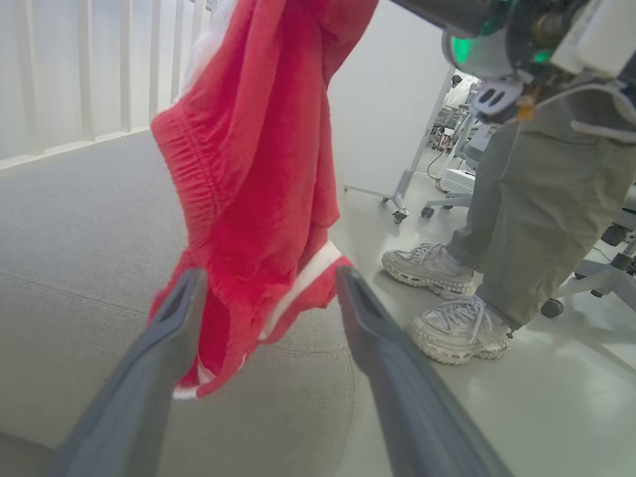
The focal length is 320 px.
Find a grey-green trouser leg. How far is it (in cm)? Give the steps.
Pixel: (551, 187)
Endpoints: (476, 176), (594, 245)
Size in pixels = sqrt((594 - 476)^2 + (245 - 176)^2) = 137 px
Actual size ≈ 28.1 cm
Depth = focal length * actual size / size in pixels = 320 * 28.1 / 137 = 65.6 cm
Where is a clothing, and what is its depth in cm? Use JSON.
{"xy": [242, 134], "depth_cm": 11.7}
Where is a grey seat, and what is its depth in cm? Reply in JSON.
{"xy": [24, 273], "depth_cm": 30.7}
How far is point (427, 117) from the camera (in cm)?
166.7
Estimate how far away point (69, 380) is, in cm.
29.8
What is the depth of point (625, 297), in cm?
108.2
